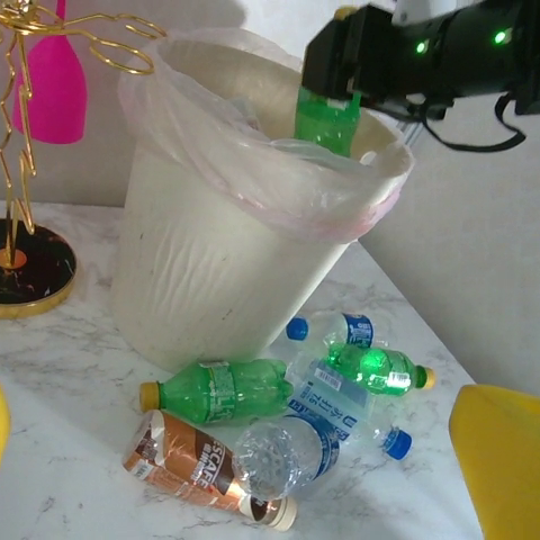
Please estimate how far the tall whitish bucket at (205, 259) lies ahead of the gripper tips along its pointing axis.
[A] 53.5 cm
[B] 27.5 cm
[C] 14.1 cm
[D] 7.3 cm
B
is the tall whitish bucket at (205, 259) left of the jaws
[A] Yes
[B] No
A
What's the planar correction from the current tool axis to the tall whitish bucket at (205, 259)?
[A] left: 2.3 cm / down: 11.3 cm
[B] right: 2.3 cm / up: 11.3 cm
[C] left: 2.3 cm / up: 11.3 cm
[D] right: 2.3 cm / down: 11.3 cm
A
